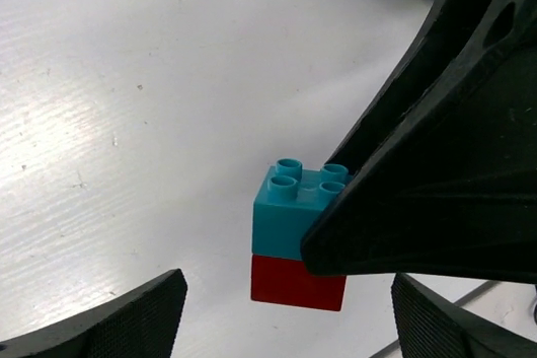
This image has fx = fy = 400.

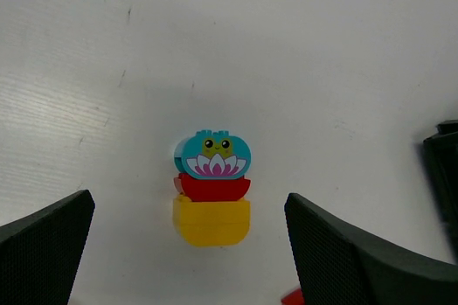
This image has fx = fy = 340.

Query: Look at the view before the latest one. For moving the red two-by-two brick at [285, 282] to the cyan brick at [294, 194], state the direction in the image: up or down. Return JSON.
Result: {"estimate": "up"}
